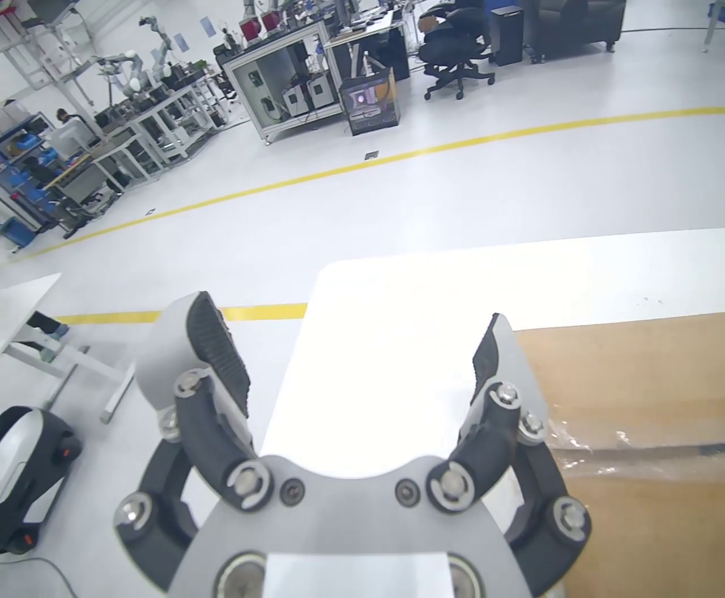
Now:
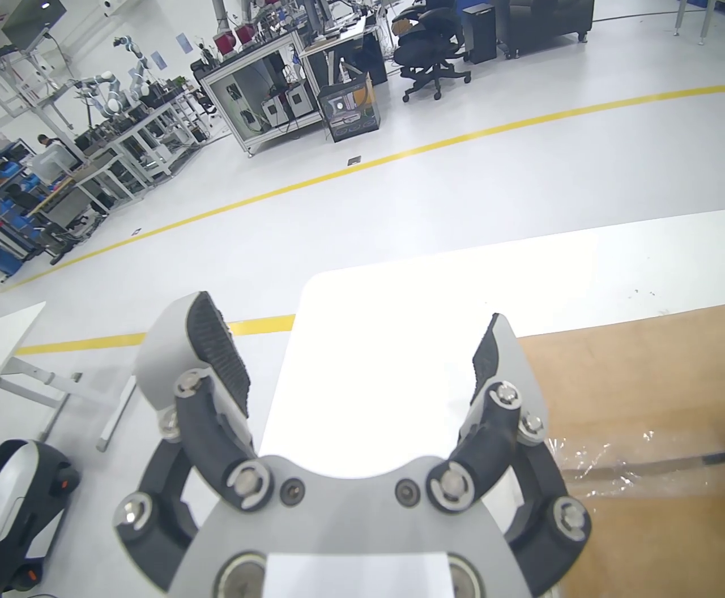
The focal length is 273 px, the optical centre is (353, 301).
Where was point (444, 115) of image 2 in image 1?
[465, 115]
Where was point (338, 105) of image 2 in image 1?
[359, 98]
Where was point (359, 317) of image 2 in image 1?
[372, 306]
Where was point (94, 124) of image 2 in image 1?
[114, 102]
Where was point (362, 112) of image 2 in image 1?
[383, 107]
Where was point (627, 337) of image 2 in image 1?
[635, 335]
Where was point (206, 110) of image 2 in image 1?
[226, 95]
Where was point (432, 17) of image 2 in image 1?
[460, 16]
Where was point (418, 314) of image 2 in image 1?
[430, 306]
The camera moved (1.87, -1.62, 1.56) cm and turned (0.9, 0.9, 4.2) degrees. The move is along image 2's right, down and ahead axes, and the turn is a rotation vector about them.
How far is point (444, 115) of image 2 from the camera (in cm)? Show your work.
In image 1: (465, 115)
Lens distortion: too large to triangulate
Depth by eye ~ 221.6 cm
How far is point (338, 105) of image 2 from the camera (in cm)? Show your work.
In image 1: (359, 98)
Lens distortion: small
Corrected for the turn = (359, 98) rotated by (-0.9, -0.9, -4.2) degrees = (340, 105)
Shift in x = 340 - 338 = 2 px, too small to triangulate
Depth by eye ~ 242.6 cm
